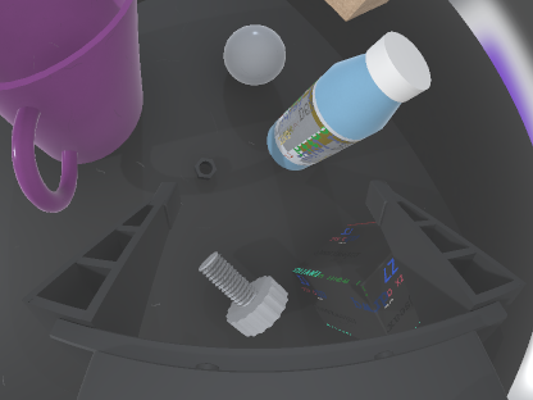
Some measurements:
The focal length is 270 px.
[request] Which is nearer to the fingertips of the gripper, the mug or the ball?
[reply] The ball
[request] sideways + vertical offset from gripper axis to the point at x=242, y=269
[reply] Left 0.7 in and down 3.0 in
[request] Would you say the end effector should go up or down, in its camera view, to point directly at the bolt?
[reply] Down
